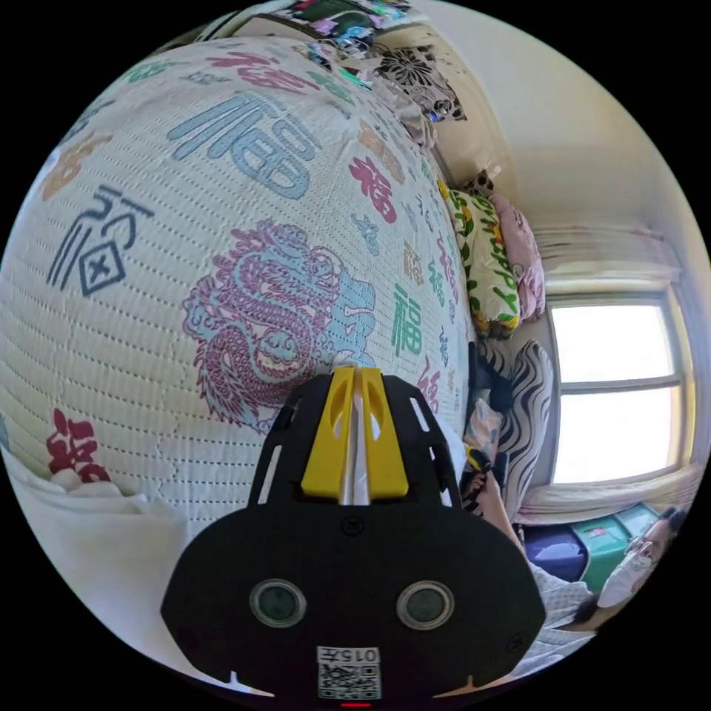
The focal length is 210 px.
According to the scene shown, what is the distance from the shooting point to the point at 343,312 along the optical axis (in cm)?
18.6

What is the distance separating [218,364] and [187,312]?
0.034m

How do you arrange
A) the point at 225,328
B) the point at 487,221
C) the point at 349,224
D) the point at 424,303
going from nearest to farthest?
1. the point at 225,328
2. the point at 349,224
3. the point at 424,303
4. the point at 487,221

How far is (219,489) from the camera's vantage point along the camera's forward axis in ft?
0.311

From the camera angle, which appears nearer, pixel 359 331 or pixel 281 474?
pixel 281 474

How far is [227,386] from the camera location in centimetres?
10.6

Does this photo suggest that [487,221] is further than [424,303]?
Yes

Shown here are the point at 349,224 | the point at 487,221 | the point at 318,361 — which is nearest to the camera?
the point at 318,361

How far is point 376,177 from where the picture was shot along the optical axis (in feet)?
0.862

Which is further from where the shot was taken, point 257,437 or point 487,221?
point 487,221

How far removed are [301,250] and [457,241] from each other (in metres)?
1.008

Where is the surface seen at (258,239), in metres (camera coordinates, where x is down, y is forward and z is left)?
(-0.086, 0.120, 0.069)

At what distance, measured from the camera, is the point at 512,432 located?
0.697 metres

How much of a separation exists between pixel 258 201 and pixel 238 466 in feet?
0.605

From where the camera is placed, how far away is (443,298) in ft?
1.455

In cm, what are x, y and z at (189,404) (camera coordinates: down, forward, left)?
(2.2, 8.8, 9.0)

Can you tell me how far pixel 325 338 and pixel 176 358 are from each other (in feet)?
0.359

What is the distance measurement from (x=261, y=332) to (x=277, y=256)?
2.28 inches

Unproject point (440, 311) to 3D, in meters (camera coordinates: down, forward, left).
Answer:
(-0.109, 0.414, -0.176)

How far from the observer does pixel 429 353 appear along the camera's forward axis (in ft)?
1.146

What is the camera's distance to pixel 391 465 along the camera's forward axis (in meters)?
0.067

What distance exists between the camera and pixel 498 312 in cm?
81.7

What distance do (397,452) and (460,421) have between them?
24.02 inches
